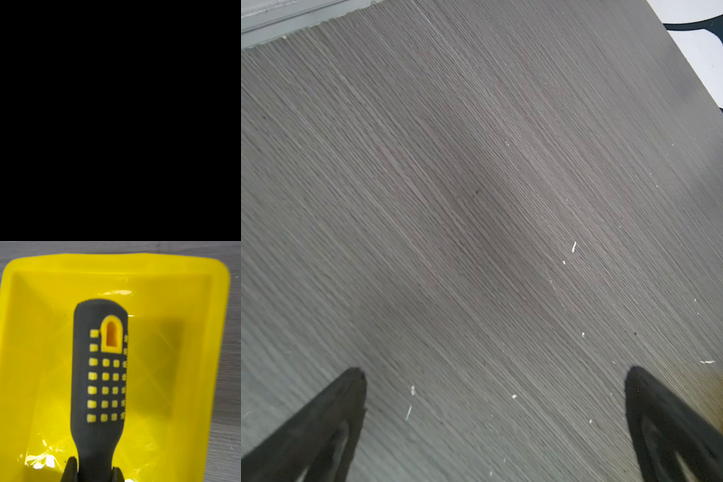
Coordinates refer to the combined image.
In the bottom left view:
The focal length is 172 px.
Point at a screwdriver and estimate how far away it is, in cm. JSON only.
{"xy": [98, 382], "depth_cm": 6.9}
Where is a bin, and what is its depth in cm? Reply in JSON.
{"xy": [212, 356], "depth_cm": 11.2}
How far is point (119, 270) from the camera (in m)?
0.128
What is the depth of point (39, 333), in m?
0.187
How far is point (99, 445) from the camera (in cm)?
7.2
